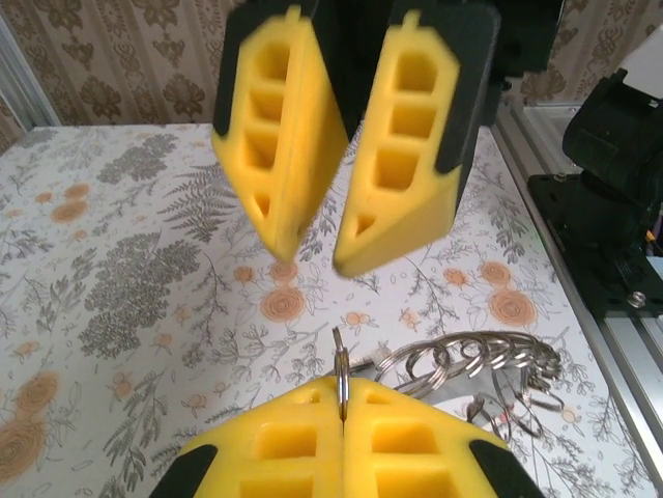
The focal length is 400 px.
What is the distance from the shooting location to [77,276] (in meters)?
0.401

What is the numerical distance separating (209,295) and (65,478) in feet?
0.551

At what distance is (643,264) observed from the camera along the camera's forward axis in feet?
1.210

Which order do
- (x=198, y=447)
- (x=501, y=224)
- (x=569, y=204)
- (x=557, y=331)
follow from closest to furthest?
1. (x=198, y=447)
2. (x=557, y=331)
3. (x=569, y=204)
4. (x=501, y=224)

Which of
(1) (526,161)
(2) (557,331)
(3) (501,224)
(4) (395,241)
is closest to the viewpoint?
(4) (395,241)

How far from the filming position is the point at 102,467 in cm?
27.2

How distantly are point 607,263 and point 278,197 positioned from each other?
0.376 metres

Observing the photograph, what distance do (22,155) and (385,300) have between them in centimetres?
57.2

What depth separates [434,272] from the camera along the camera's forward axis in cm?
38.7

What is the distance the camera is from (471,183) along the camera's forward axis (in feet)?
1.597

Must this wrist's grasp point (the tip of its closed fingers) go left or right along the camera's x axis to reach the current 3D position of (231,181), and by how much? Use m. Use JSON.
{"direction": "left", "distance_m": 0.031}

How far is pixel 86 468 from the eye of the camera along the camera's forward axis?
0.892 feet

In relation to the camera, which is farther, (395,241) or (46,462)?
(46,462)

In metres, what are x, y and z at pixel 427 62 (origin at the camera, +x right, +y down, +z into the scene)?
(0.022, -0.045, 0.097)

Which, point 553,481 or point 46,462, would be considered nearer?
point 553,481

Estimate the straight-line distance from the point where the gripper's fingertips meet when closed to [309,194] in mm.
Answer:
59

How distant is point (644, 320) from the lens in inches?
13.36

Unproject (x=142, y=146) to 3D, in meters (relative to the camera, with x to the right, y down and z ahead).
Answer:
(-0.279, -0.149, 0.581)

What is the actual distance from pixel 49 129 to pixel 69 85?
0.080m

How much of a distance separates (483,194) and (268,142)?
407mm

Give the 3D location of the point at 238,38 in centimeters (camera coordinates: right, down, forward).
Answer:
(-2.7, -5.8, 11.1)

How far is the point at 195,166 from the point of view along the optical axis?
536 millimetres

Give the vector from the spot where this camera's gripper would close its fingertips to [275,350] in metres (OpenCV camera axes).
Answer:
(-0.051, 0.048, 0.238)

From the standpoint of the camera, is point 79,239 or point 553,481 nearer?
point 553,481

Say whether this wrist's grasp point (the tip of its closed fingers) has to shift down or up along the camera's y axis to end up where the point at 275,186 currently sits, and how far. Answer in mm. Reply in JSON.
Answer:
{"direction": "up", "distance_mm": 51}

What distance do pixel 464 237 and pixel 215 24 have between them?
46.2 cm

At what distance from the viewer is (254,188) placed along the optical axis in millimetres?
109
